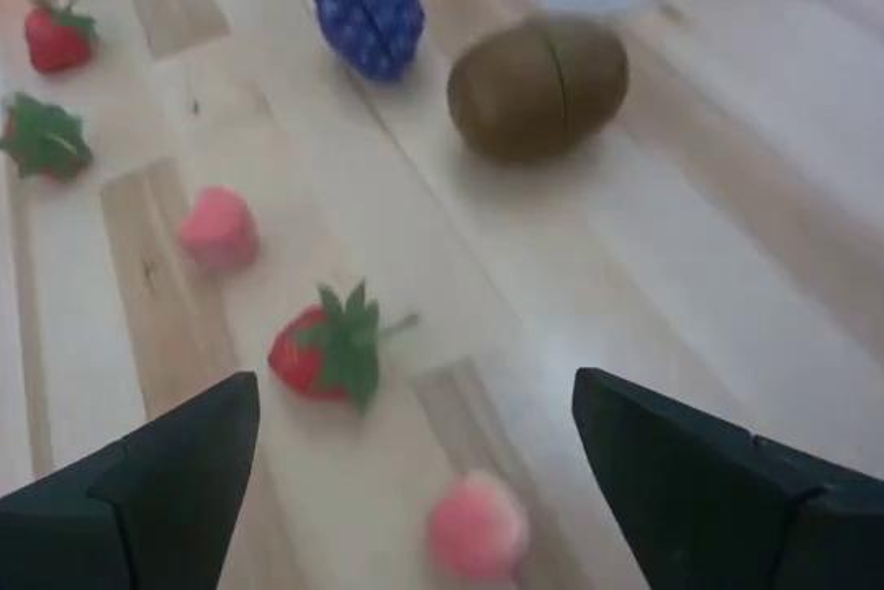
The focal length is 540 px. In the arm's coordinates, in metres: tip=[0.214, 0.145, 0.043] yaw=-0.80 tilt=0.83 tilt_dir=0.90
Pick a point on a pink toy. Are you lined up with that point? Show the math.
Pink toy: at (480, 521)
Where the gripper would land, going straight down: (429, 453)
Error right in the picture ~ 0.014 m
Error up in the picture ~ -0.022 m
Picture right, in the arm's axes = (cos(yaw), sin(yaw)) = (cos(-0.80), sin(-0.80)) = (0.697, -0.717)
Picture up, in the arm's axes = (-sin(yaw), cos(yaw)) = (0.717, 0.697)
Move = error right * picture right + error up * picture up = 0.014 * (0.697, -0.717) + (-0.022) * (0.717, 0.697) = (-0.006, -0.025) m
New position = tip + move = (0.214, 0.145) + (-0.006, -0.025) = (0.208, 0.120) m
Distance to move = sqrt((-0.006)**2 + (-0.025)**2) = 0.026 m
Lined up (within 0.02 m)? 0.026 >= 0.02, so no
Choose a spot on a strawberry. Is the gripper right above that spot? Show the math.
Strawberry: at (323, 359)
Where the gripper would land, going straight down: (429, 453)
Error right in the picture ~ -0.030 m
Error up in the picture ~ 0.024 m
Picture right, in the arm's axes = (cos(yaw), sin(yaw)) = (cos(-0.80), sin(-0.80)) = (0.697, -0.717)
Picture up, in the arm's axes = (-sin(yaw), cos(yaw)) = (0.717, 0.697)
Move = error right * picture right + error up * picture up = -0.030 * (0.697, -0.717) + 0.024 * (0.717, 0.697) = (-0.004, 0.038) m
New position = tip + move = (0.214, 0.145) + (-0.004, 0.038) = (0.210, 0.183) m
Distance to move = sqrt((-0.004)**2 + 0.038**2) = 0.038 m
Lined up (within 0.02 m)? 0.038 >= 0.02, so no
